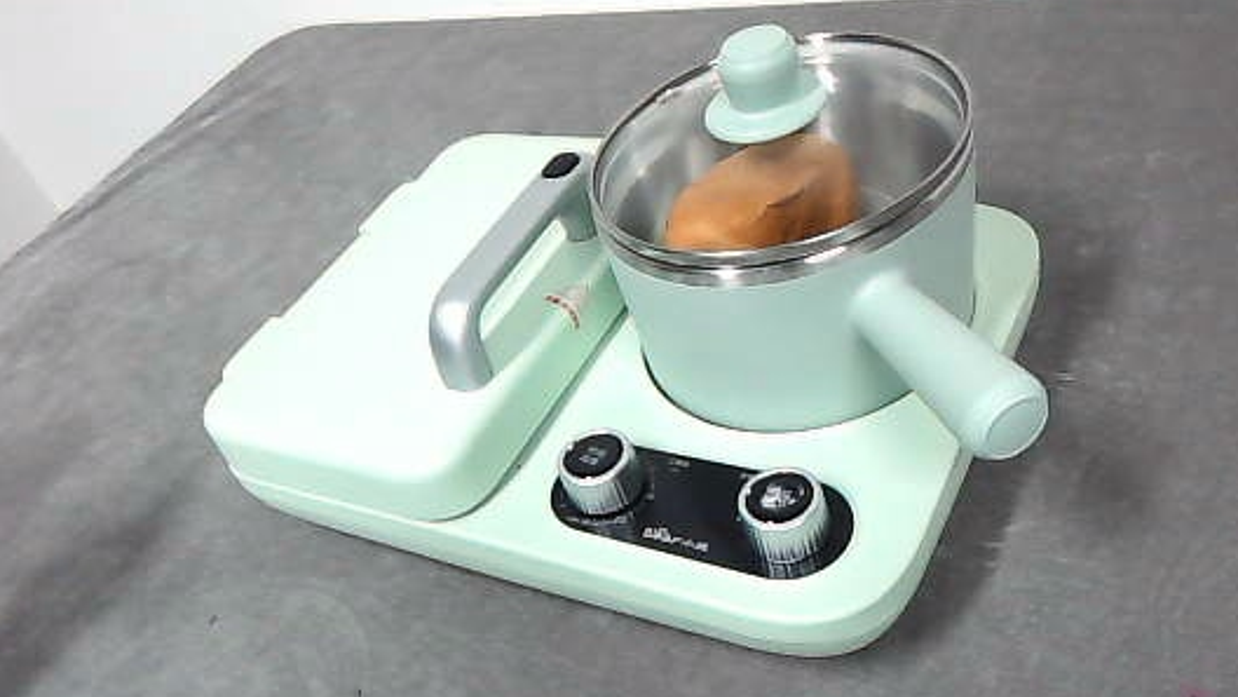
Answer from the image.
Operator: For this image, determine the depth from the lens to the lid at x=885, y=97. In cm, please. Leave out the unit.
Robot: 44.8
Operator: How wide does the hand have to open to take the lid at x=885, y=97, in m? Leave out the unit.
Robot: 0.090
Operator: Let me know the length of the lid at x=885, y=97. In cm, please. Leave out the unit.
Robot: 15.4
